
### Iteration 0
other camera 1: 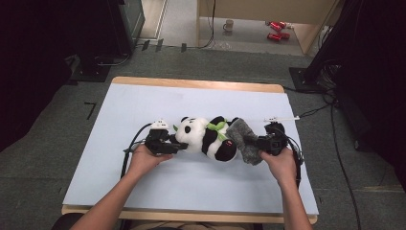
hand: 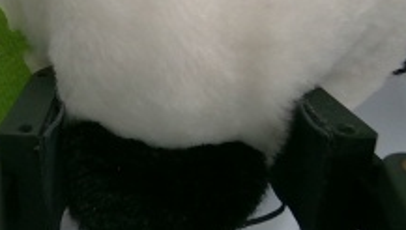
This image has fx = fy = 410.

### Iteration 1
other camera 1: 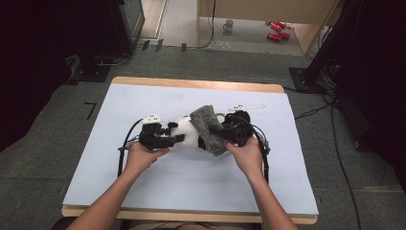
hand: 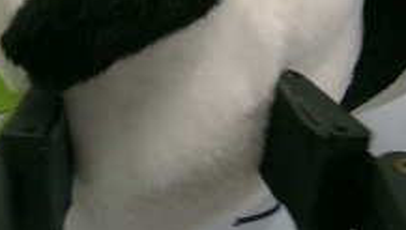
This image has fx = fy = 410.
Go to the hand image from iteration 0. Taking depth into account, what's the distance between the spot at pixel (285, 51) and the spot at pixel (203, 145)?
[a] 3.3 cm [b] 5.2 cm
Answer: [a] 3.3 cm
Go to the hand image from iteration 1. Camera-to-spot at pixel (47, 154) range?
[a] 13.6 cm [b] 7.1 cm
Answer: [b] 7.1 cm
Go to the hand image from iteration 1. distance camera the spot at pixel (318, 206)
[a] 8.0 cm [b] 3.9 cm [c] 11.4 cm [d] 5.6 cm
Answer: [a] 8.0 cm
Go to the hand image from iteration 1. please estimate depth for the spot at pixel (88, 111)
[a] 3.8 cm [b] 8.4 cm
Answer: [b] 8.4 cm
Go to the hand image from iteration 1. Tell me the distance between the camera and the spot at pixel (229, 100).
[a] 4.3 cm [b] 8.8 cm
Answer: [b] 8.8 cm
